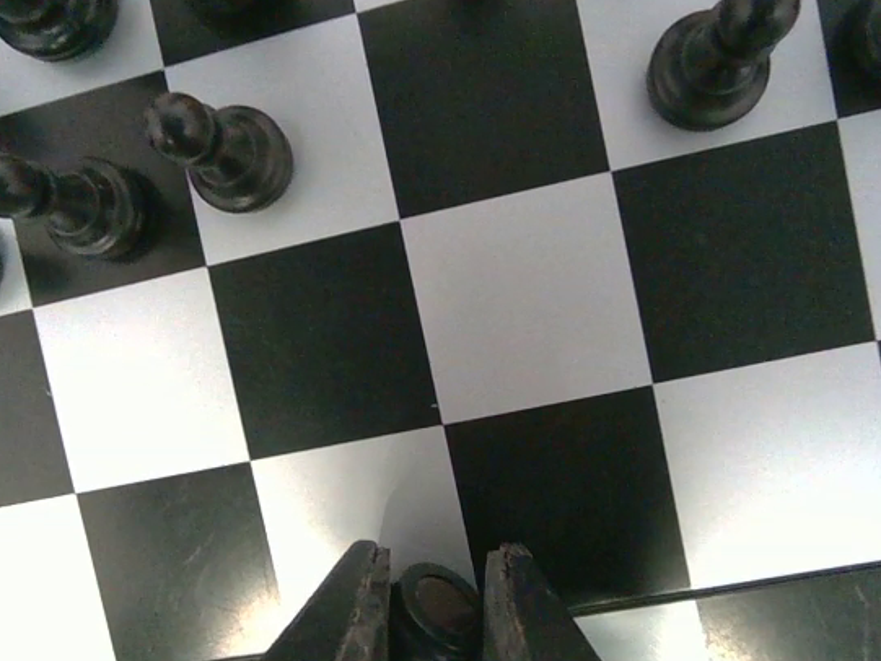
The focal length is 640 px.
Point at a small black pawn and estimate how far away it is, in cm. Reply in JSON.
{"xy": [712, 59], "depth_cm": 7.7}
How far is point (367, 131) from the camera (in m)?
0.095
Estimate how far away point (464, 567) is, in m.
0.098
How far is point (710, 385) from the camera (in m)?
0.092
